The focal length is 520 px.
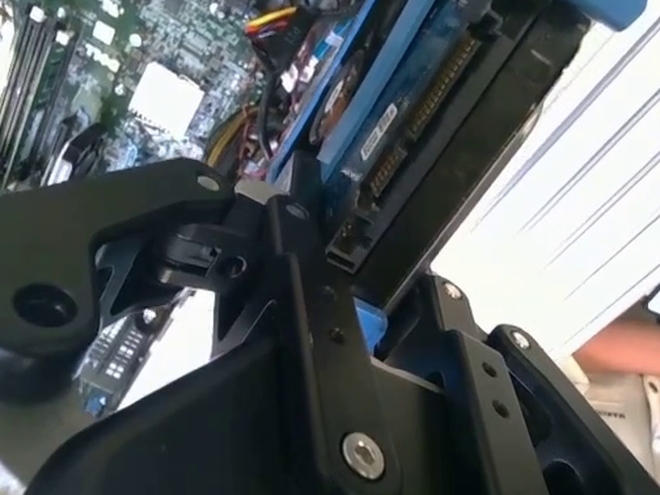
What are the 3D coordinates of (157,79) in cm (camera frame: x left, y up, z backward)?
(12.7, 12.4, -37.6)

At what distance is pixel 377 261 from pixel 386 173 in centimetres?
2.0

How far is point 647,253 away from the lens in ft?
1.497

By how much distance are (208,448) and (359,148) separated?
8.5cm

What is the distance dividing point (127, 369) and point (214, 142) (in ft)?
0.698

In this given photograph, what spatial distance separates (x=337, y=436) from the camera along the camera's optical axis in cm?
6.5

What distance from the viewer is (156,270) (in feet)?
0.330

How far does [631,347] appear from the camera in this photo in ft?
1.979

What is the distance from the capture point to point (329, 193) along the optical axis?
5.17 inches

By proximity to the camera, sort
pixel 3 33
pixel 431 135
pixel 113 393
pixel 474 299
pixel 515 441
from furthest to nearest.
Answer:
pixel 474 299 > pixel 113 393 > pixel 3 33 > pixel 431 135 > pixel 515 441

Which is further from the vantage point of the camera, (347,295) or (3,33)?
(3,33)

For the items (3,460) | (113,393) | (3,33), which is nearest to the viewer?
(3,460)

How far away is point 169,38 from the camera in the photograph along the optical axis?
36.4 centimetres

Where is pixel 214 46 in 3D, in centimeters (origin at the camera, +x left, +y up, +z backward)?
(8.3, 14.4, -36.4)

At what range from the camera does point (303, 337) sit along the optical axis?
78mm

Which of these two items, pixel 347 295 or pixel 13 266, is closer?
pixel 13 266

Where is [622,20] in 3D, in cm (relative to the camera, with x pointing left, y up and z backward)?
(-5.4, 4.2, -9.3)

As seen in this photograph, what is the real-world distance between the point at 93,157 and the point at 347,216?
354 millimetres

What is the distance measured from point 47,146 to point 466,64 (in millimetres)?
393

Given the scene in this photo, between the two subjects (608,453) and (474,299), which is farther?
(474,299)

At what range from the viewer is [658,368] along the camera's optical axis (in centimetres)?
61.0

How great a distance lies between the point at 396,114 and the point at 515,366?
2.38 inches

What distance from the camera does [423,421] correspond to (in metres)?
0.085
